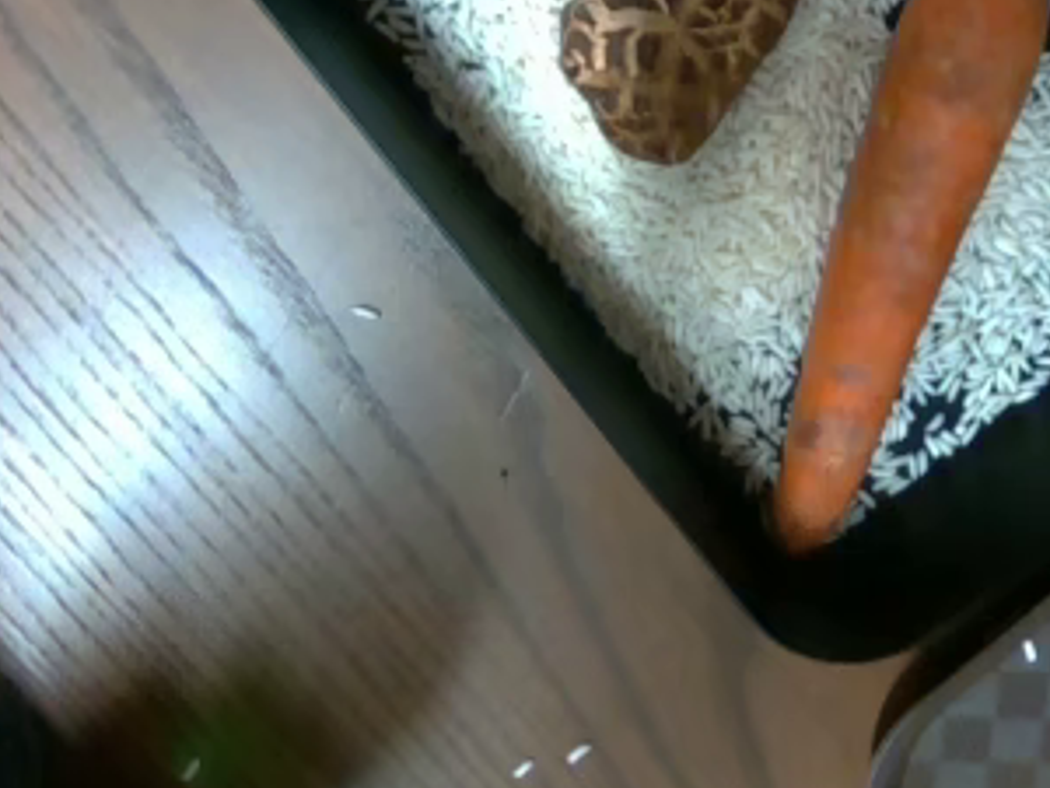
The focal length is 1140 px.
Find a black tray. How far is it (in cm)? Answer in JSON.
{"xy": [978, 537], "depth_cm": 26.2}
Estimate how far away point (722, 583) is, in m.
0.259
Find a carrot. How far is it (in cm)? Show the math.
Pixel: (978, 12)
Edges: (833, 228), (945, 268)
Apparent span = sqrt((945 - 833)**2 + (268 - 228)**2) = 119 px
Actual span ~ 2.4 cm
Depth = focal length * actual span / apparent span = 1140 * 2.4 / 119 = 23.0 cm
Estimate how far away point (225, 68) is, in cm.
24.7
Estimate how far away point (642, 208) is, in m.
0.254
